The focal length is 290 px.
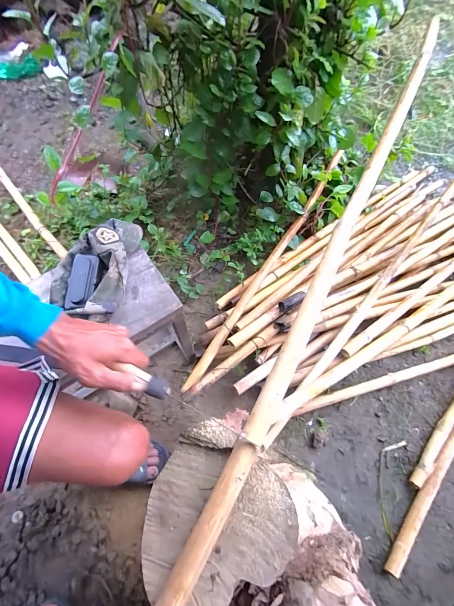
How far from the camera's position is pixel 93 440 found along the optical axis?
0.374m

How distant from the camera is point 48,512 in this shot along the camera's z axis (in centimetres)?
72.4

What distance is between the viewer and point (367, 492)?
2.487 ft

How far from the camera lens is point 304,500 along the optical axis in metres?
0.483

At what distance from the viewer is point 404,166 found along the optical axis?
126.8 cm

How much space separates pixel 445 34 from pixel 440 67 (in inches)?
11.42

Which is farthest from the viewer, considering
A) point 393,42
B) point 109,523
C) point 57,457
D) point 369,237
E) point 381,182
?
point 393,42

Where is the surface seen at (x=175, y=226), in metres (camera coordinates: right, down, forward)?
(-0.197, -0.290, 1.104)

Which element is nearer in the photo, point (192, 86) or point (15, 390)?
point (15, 390)

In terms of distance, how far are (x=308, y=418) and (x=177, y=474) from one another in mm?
528

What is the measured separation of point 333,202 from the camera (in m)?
0.995

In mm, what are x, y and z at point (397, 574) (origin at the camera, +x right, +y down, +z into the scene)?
(390, 620, 668)

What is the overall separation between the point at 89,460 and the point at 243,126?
2.676 feet

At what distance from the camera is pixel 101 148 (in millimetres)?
1337

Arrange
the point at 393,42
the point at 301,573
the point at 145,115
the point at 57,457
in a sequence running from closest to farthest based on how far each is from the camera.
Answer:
the point at 57,457 → the point at 301,573 → the point at 145,115 → the point at 393,42

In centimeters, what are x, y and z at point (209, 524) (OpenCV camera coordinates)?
(-2.1, 27.3, 35.8)

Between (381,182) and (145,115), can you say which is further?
(381,182)

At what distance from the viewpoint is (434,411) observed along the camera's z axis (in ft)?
2.786

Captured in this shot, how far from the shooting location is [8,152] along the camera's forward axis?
52.94 inches

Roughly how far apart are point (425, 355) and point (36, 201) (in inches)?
59.97

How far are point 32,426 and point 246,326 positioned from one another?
56.8 cm

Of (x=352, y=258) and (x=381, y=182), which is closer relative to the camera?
(x=352, y=258)

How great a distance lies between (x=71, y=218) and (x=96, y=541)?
99.6 cm
